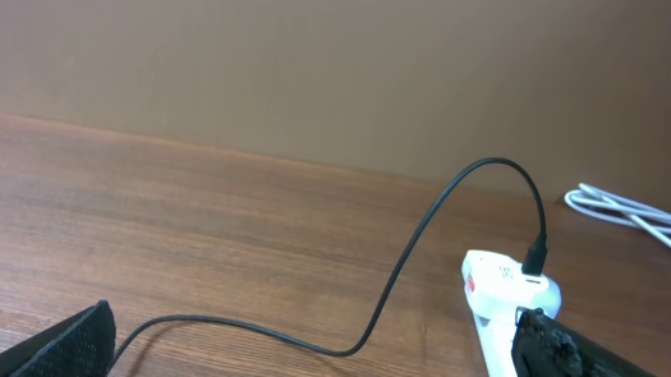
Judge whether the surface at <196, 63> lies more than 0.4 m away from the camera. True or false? true
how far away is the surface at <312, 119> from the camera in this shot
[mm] Around 601 mm.
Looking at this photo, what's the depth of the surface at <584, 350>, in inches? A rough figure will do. I'd estimate 3 in.
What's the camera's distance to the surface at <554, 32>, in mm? 525 mm or so.
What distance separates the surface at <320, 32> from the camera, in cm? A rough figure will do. 55 cm, roughly.
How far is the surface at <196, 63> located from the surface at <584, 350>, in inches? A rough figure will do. About 23 in apart.
